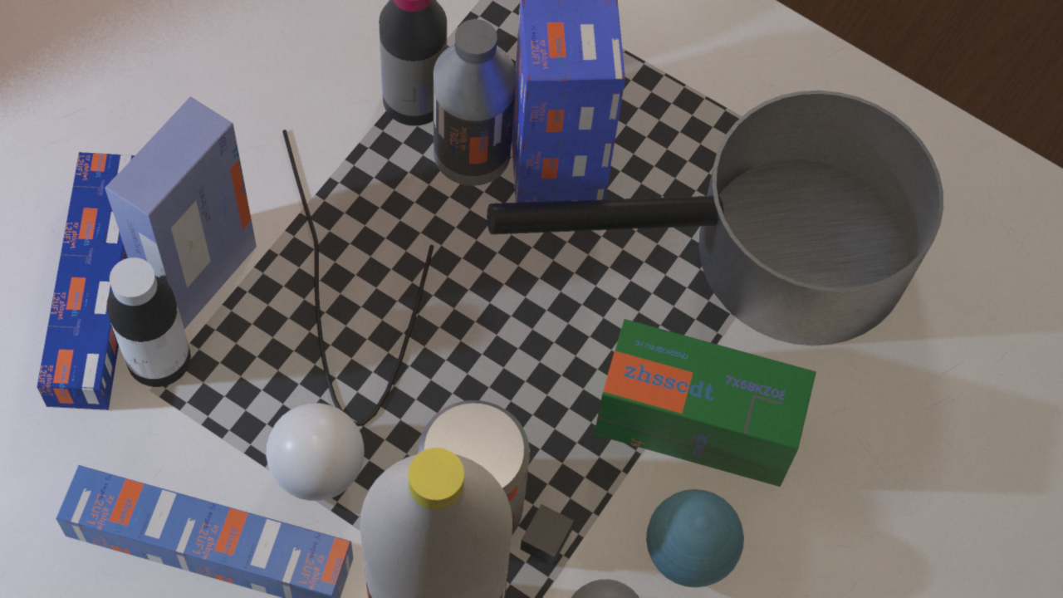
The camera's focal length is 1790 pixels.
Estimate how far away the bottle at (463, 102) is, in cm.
132.0
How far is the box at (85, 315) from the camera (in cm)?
139.1
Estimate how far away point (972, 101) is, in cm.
260.2
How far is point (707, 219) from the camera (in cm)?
129.6
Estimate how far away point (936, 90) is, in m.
2.608
